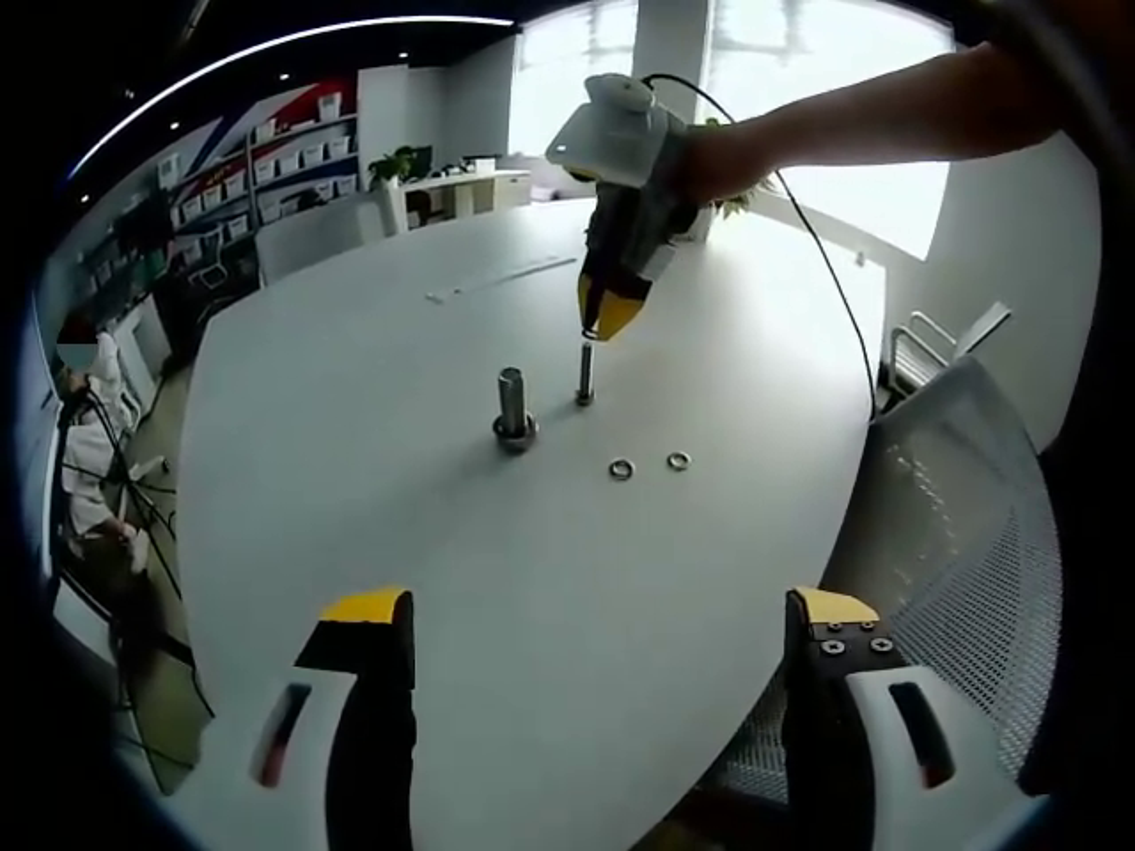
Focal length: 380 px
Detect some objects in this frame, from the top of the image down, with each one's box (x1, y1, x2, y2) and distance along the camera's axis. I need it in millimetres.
1. white desk: [378, 170, 530, 234]; 3092 mm
2. white desk: [179, 200, 869, 851]; 221 mm
3. metal nut: [608, 457, 635, 480]; 297 mm

